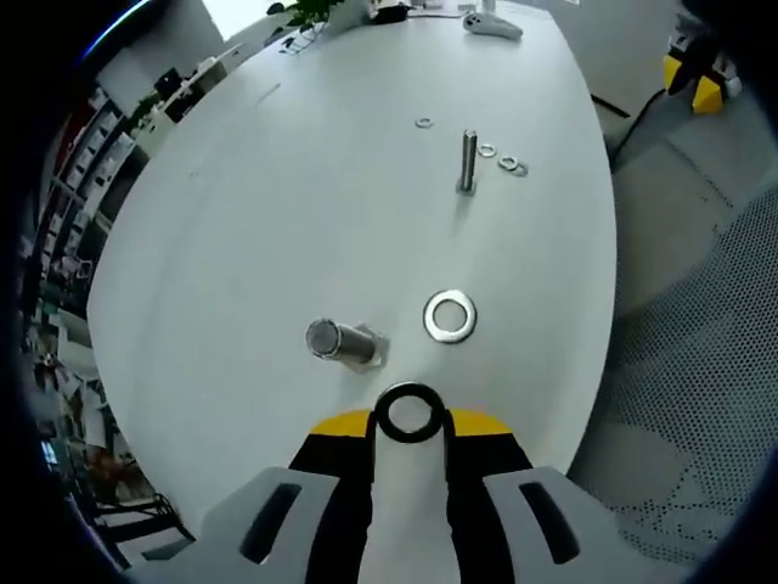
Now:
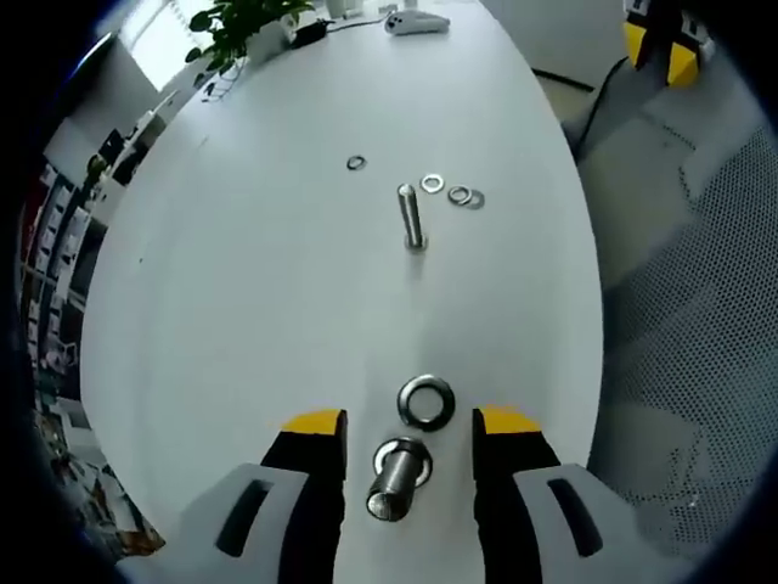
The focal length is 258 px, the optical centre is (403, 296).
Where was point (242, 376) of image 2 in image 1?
[276, 276]
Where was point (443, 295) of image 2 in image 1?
[482, 232]
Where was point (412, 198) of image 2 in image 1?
[474, 140]
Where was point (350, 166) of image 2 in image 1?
[418, 124]
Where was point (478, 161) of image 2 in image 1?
[528, 142]
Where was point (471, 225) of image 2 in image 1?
[514, 187]
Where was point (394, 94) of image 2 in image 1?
[463, 78]
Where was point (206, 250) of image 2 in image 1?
[266, 170]
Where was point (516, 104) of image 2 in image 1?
[568, 108]
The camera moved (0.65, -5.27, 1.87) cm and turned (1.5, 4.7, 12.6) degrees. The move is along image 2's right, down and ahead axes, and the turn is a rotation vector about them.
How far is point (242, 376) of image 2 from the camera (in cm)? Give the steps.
Match in image 1: (276, 276)
Lens distortion: too large to triangulate
Estimated depth ~ 17.7 cm
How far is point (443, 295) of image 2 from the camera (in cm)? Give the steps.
Match in image 1: (482, 232)
Lens distortion: small
With the camera's turn undone = (482, 232) rotated by (-1.5, -4.7, -12.6) degrees = (445, 227)
Shift in y = 227 - 295 = -68 px
Pixels from centre = 227 - 296 = -69 px
Depth = (focal length * move down - pixels from centre * move ahead) / shift = (258 * (-5.27) - (-69) * 1.87) / (-68) = (-1359.66 - (-129.03)) / (-68) = -1230.63 / (-68) = 18.1 cm
